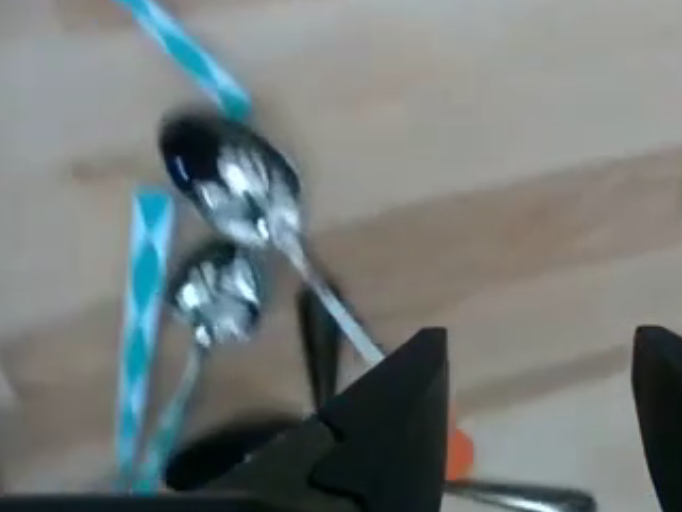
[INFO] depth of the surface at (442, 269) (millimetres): 297
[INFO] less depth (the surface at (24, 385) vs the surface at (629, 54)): surface at (629, 54)
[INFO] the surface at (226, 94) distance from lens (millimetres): 272
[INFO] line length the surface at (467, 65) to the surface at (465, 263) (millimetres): 84
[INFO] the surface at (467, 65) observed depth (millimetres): 271
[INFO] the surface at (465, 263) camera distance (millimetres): 296
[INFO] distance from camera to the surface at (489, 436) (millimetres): 322
